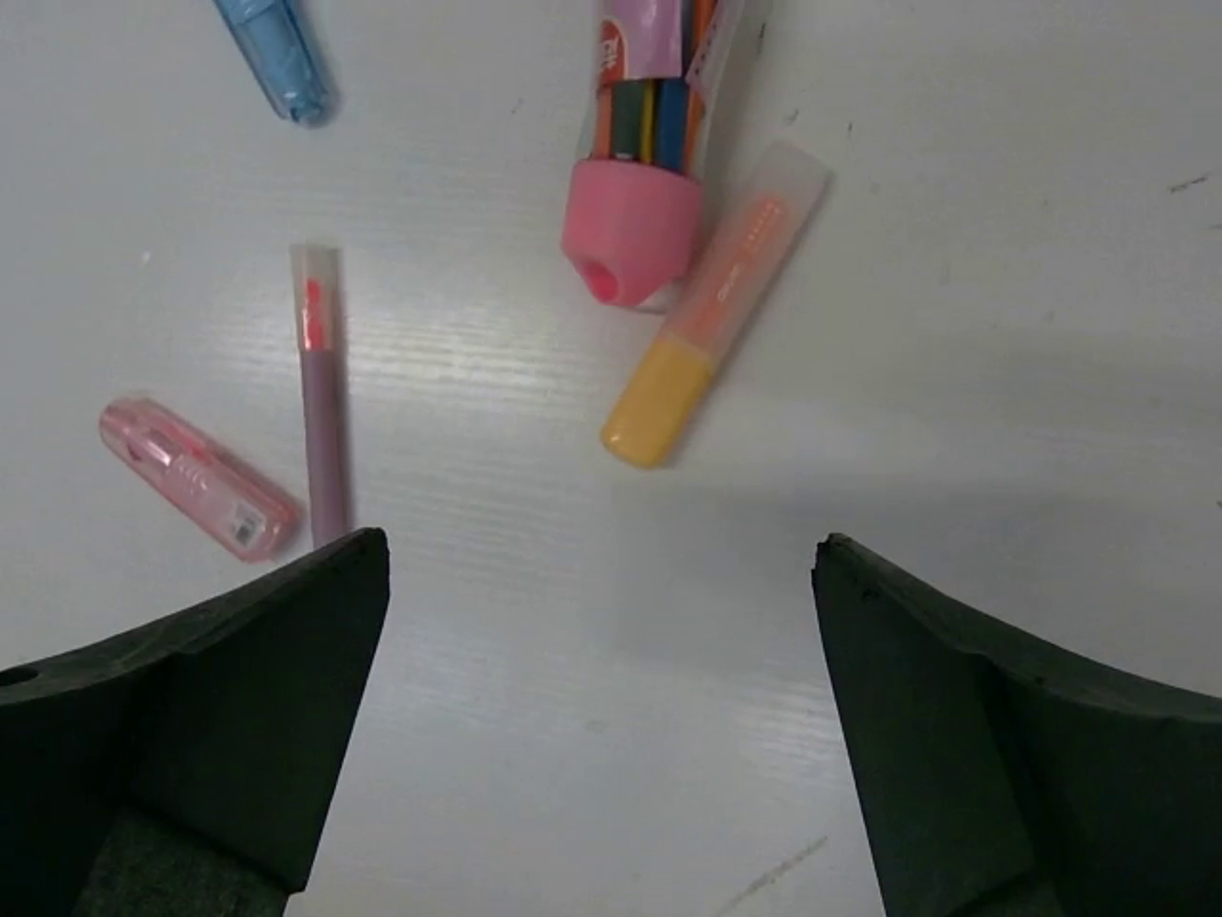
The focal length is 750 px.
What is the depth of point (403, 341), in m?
0.28
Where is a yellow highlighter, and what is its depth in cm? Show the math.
Pixel: (757, 234)
Opposite edges: (623, 460), (803, 154)
Span in the image = sqrt((803 - 623)^2 + (460 - 154)^2) = 355 px
Real span: about 12.1 cm
Distance = focal length * real span / span in the image = 750 * 12.1 / 355 = 25.6 cm
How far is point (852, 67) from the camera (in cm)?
25.1
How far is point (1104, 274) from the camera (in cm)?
24.8
